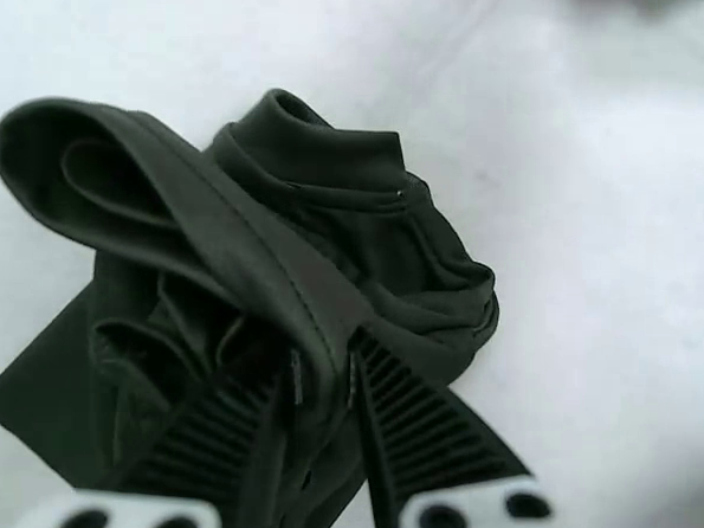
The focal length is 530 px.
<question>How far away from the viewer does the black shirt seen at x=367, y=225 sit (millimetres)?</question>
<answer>180 mm</answer>
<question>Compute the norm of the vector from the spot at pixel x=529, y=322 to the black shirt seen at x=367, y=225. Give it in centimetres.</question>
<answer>7.3 cm</answer>
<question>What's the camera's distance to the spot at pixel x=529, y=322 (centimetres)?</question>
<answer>19.9 cm</answer>
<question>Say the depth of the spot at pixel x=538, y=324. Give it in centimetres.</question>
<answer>19.9 cm</answer>
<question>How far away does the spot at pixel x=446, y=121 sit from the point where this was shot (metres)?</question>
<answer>0.186 m</answer>
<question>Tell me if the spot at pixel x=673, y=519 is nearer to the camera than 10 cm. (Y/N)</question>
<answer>N</answer>
